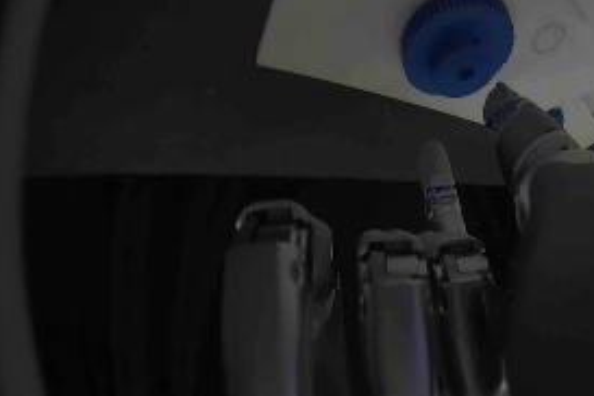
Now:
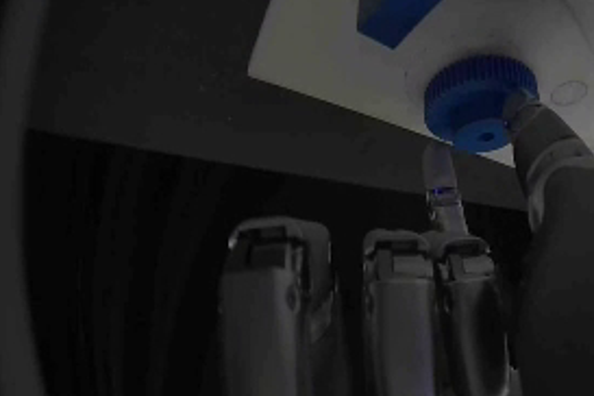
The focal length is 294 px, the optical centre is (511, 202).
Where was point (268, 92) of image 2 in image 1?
[275, 83]
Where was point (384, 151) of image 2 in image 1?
[385, 132]
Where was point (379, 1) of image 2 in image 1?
out of view
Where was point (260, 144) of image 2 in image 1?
[267, 144]
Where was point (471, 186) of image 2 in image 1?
[470, 161]
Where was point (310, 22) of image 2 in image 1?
out of view
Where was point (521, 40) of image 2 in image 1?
out of view
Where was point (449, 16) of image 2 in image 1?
out of view
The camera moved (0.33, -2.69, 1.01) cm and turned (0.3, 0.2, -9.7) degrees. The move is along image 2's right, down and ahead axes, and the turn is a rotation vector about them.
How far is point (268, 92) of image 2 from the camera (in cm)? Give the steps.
Match in image 1: (275, 83)
Lens distortion: too large to triangulate
Depth ≈ 10.8 cm
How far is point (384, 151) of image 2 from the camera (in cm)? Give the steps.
Match in image 1: (385, 132)
Lens distortion: too large to triangulate
Depth ≈ 19.3 cm
